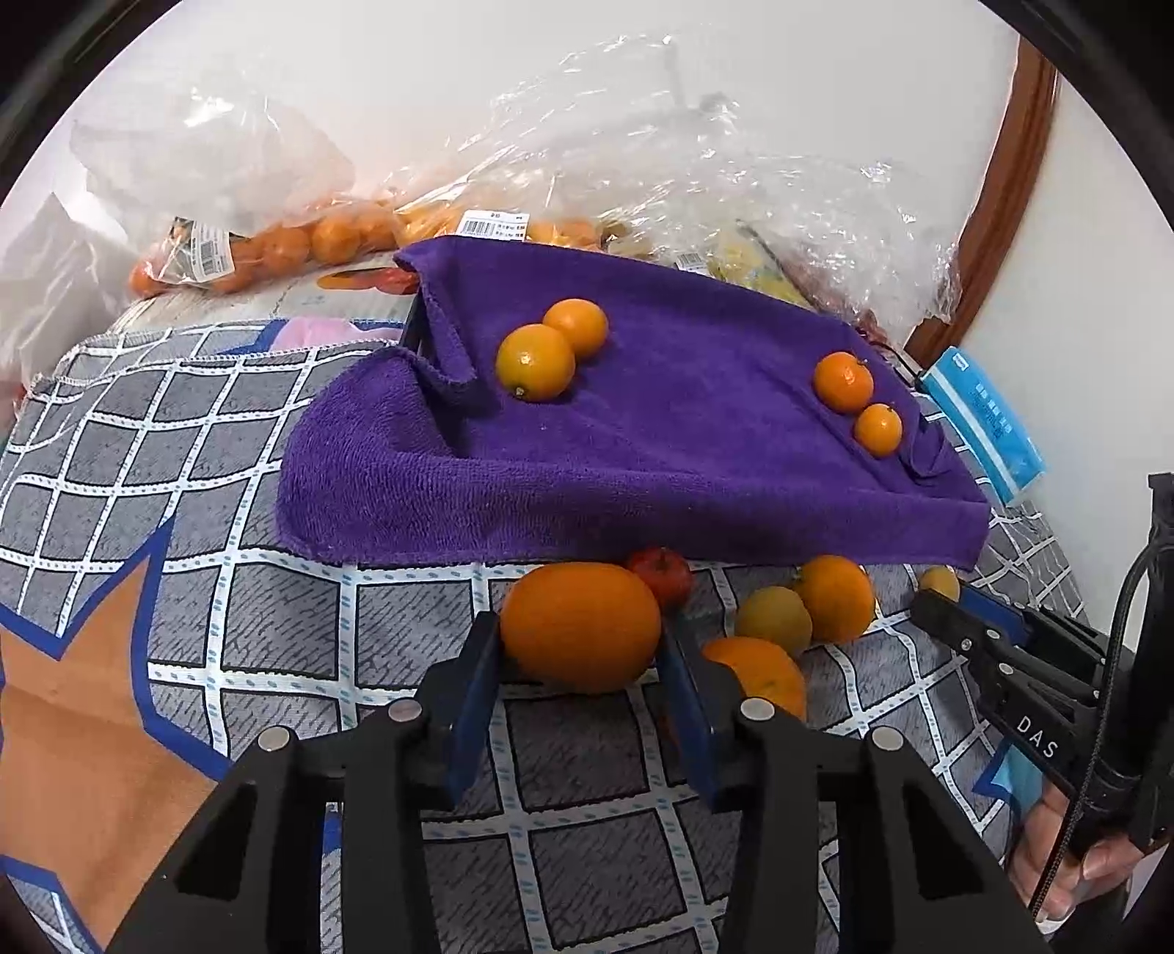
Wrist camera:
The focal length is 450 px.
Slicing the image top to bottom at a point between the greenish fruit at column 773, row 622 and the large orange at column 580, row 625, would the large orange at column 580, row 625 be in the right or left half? left
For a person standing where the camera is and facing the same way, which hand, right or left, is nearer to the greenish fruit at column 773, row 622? right
